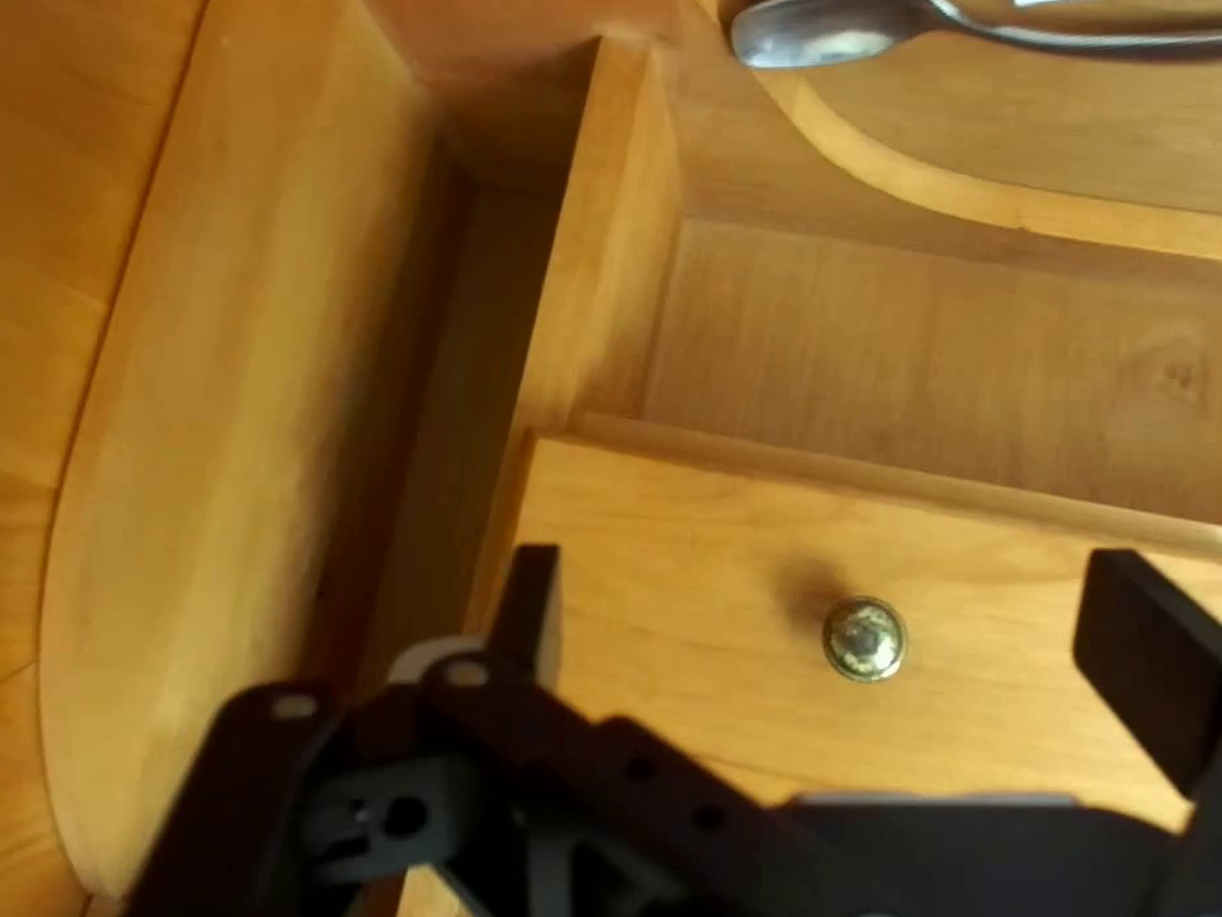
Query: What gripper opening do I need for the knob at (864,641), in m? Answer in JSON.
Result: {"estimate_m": 0.020}
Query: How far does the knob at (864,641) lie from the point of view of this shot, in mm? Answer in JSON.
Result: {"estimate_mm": 239}
